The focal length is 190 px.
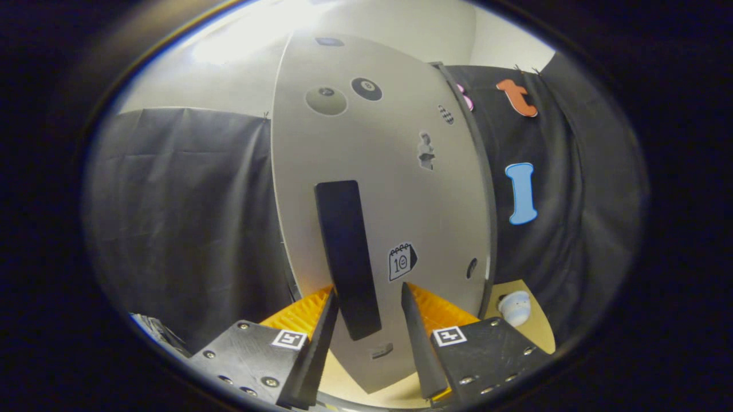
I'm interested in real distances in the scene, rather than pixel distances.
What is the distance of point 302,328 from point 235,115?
1.189m

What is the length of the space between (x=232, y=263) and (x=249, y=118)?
3.003ft

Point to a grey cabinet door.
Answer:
(401,189)

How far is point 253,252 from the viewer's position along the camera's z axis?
2.585 feet

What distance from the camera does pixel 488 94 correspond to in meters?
0.543

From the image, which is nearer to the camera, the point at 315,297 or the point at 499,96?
the point at 315,297

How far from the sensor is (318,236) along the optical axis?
14.4 centimetres

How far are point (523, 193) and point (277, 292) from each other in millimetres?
1327

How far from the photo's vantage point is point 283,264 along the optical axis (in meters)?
0.923

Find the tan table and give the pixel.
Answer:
(540, 335)

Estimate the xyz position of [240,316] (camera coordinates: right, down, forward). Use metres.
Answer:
(-0.651, 0.594, 0.622)

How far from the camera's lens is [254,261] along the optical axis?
2.569ft

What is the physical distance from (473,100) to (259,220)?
121.0cm

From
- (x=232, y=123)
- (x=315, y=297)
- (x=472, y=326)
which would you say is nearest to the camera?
(x=472, y=326)

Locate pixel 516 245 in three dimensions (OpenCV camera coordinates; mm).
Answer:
(658, 168, 649)

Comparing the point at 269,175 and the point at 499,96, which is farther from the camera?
the point at 269,175

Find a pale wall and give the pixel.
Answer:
(240, 51)

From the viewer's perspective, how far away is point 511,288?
66.4cm

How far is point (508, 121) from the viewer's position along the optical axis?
54.7cm

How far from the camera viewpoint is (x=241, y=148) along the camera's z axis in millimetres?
766
